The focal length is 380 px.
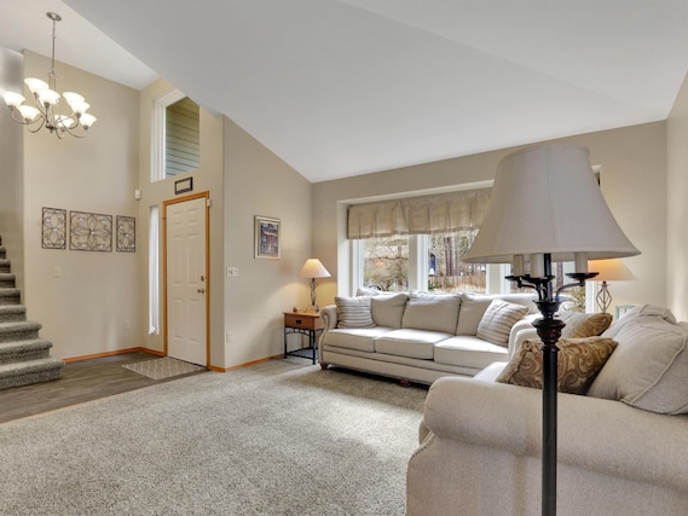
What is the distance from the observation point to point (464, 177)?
4.05 meters

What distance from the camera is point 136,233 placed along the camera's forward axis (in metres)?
5.24

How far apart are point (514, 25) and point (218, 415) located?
332cm

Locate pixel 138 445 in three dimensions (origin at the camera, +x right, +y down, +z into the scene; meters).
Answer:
(-1.28, 1.17, 2.37)

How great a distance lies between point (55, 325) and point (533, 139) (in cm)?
557

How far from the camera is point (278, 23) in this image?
9.48ft

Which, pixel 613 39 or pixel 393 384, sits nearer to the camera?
pixel 613 39

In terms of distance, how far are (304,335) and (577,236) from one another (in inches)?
173

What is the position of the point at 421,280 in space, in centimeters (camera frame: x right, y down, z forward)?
(93, 28, 467)

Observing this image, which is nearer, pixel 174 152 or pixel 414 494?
pixel 414 494

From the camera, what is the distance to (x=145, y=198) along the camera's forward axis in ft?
16.9

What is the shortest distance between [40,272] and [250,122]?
298cm

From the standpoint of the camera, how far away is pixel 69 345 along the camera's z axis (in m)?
4.55

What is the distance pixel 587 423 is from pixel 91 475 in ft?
7.75

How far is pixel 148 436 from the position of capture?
2.49 metres

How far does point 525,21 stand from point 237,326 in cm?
366

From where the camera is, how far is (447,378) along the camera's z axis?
1484 millimetres

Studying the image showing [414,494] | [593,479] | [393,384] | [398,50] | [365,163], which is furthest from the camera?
[365,163]

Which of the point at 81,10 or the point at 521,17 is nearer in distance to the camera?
the point at 521,17

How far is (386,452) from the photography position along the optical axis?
2.31 m

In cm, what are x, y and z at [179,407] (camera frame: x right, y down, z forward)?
(-130, 118, 301)

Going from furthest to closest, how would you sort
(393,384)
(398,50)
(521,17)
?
1. (393,384)
2. (398,50)
3. (521,17)

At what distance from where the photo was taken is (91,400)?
3.19 meters
